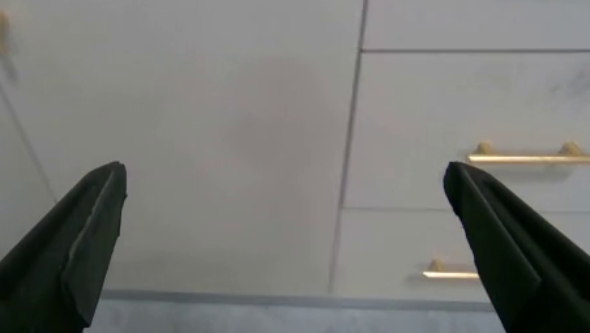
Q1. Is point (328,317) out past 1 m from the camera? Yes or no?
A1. no

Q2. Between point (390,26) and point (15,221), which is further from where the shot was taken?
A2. point (15,221)

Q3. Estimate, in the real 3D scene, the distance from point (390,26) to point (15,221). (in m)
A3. 0.581

